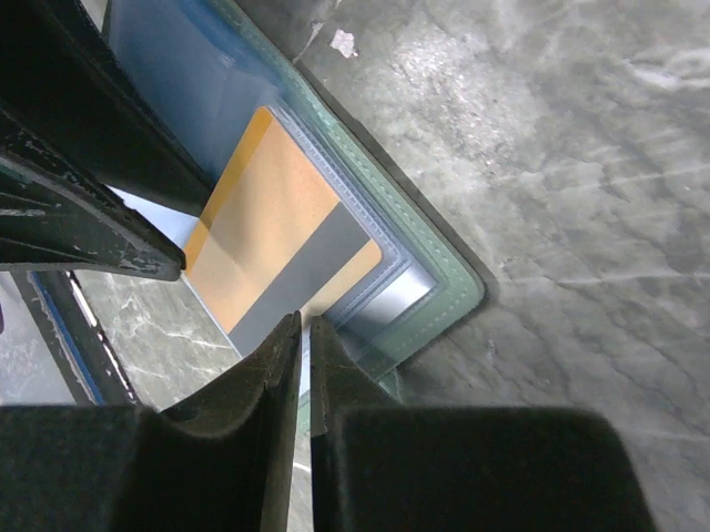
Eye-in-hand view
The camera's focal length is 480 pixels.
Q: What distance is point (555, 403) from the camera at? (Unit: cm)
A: 11.7 centimetres
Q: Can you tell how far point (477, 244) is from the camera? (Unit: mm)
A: 116 millimetres
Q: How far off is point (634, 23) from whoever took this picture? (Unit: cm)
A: 8.5 centimetres
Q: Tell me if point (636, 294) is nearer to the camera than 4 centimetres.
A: no
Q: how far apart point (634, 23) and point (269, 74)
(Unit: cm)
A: 8.4 centimetres
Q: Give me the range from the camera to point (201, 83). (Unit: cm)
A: 14.1 centimetres
